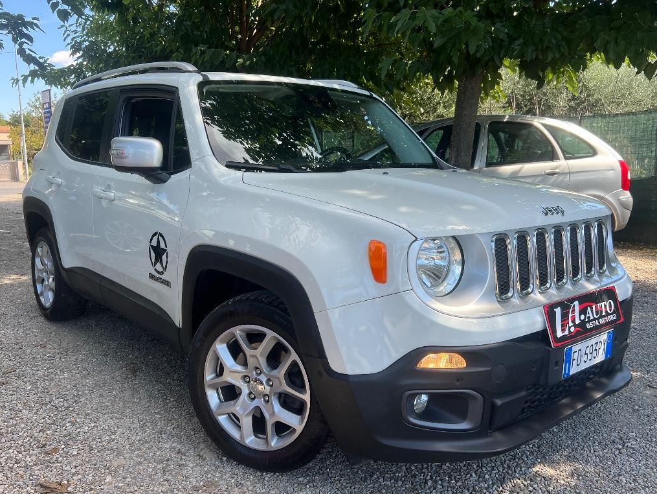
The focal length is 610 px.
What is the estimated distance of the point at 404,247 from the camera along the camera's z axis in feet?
7.43

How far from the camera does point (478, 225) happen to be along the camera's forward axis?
2.41 m

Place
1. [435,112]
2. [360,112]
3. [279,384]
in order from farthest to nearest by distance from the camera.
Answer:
[435,112]
[360,112]
[279,384]

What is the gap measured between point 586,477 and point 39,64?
961 centimetres

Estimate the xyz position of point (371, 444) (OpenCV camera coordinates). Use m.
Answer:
(0.16, 0.76, 2.36)

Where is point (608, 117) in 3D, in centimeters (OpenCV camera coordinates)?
(455, -211, 993)

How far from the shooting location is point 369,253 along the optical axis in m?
2.31

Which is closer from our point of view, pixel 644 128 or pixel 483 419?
pixel 483 419

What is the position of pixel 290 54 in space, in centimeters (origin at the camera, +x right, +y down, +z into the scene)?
(-48, -244, 770)

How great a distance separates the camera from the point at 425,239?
2.32m

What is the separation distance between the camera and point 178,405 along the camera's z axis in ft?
11.7

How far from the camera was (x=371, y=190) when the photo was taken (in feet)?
9.09

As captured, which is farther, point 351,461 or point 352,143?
point 352,143

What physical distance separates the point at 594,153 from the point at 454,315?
242 inches

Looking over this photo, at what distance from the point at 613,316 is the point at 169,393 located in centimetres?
252

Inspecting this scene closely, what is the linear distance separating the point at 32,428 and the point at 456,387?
2.31 m

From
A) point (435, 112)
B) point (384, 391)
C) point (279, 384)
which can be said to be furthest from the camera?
point (435, 112)

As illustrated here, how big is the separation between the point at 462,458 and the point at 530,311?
0.63 m

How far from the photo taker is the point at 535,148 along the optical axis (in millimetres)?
7553

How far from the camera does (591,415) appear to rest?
350 centimetres

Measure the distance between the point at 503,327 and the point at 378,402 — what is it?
1.83ft

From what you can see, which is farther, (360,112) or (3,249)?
(3,249)

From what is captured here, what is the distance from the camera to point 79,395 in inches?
145
